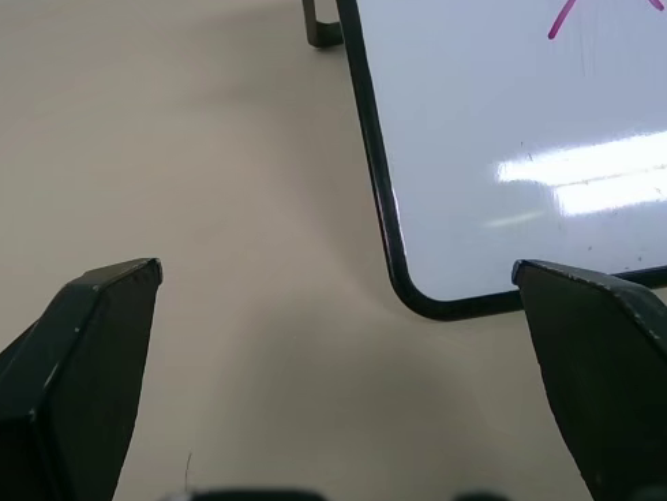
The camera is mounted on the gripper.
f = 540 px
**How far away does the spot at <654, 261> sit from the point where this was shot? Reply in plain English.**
From the viewpoint of this photo, the spot at <654, 261> is 5.6 in away.

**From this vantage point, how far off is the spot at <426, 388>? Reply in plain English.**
The scene depth at the spot at <426, 388> is 5.2 in.

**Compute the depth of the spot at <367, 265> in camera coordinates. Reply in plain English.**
The camera is separated from the spot at <367, 265> by 6.5 in.

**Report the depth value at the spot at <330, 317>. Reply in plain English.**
In camera coordinates, the spot at <330, 317> has a depth of 6.0 in.

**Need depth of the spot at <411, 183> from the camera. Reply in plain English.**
The estimated depth of the spot at <411, 183> from the camera is 5.9 in.

